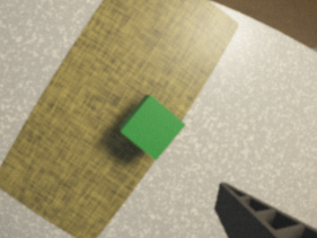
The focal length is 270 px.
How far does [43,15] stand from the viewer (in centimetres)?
37.4

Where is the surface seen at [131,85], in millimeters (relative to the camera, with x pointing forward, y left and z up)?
(406, 40, 51)

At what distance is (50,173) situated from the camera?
0.400 m

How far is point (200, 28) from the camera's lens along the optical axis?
1.361 feet

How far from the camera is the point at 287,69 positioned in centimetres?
44.7

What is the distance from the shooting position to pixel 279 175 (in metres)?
0.464

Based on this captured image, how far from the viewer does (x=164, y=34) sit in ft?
1.335

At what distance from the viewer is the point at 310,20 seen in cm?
88.1

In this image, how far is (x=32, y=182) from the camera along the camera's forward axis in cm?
39.7

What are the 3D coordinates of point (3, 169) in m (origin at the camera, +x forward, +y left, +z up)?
(0.387, 0.250, -0.085)

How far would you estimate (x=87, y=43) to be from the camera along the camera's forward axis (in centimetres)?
39.0
